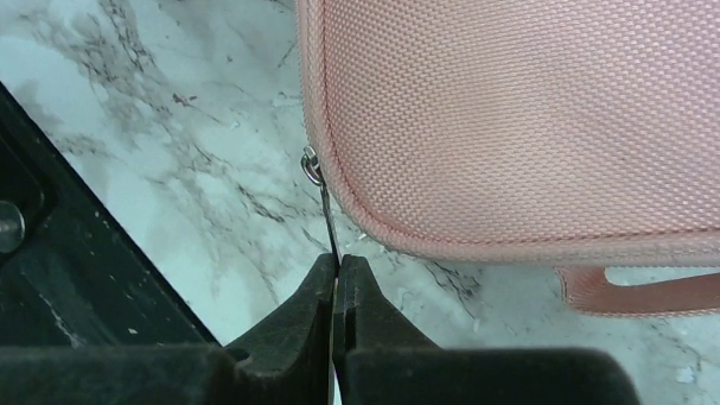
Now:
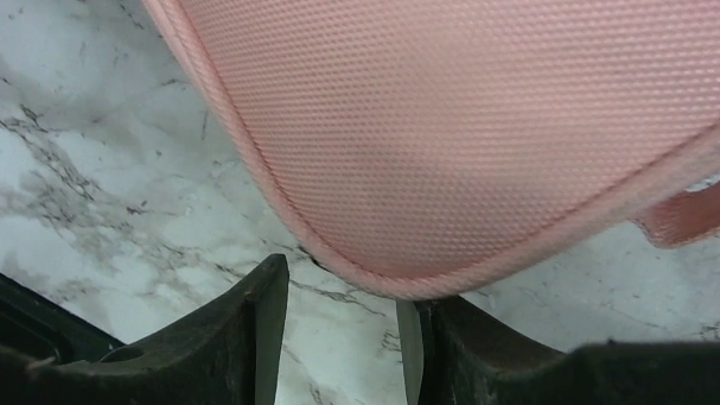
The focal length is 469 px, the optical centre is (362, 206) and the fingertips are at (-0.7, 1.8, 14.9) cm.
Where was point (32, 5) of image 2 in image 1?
out of view
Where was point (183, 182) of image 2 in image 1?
[241, 96]
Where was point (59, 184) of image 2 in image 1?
[114, 41]
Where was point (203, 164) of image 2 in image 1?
[268, 89]
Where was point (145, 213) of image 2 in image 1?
[190, 107]
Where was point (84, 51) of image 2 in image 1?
out of view
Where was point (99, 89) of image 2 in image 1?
out of view
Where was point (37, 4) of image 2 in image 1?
out of view
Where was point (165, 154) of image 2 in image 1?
[235, 63]
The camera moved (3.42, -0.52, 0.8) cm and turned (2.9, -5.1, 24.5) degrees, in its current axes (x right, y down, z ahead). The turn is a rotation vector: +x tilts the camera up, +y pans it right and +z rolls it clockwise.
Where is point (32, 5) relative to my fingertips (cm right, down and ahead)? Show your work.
In image 1: out of view, so can't triangulate
Depth: about 25.0 cm
Right of the camera: about -17.9 cm
Down from the camera: about -10.9 cm
Offset = (right, down, depth) - fingertips = (-17.9, -10.9, 25.0) - (-0.7, 1.8, 14.9) = (-17.2, -12.7, 10.1) cm
Between the fingers? no
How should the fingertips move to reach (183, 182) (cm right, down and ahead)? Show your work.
In image 1: (241, 96)
Lens distortion: small
Without the rotation = (241, 96) rotated by (-2.9, 5.1, -24.5) degrees = (256, 172)
Shift in x = 256 - 183 = 73 px
Pixels from centre = 256 - 362 = -106 px
Depth = (focal length * move right - pixels from centre * move ahead) / shift = (469 * 3.42 - (-106) * 0.8) / 73 = (1603.98 - (-84.8)) / 73 = 1688.78 / 73 = 23.1 cm
Right of the camera = (x - centre x) * depth / focal length = (183 - 362) * 23.1 / 469 = -8.8 cm
Down from the camera = (y - centre y) * depth / focal length = (182 - 206) * 23.1 / 469 = -1.2 cm
Offset = (right, down, depth) - fingertips = (-8.8, -1.2, 23.1) - (-0.7, 1.8, 14.9) = (-8.1, -3.0, 8.2) cm
Between the fingers? no
